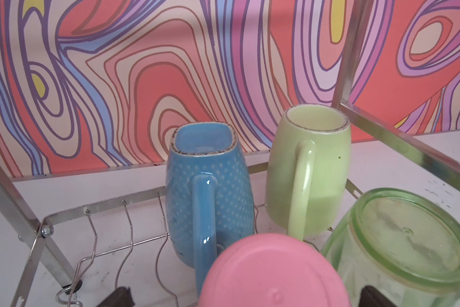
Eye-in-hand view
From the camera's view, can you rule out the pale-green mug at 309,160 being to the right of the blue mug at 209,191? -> No.
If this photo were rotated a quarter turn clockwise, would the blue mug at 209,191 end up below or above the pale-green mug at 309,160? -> Above.
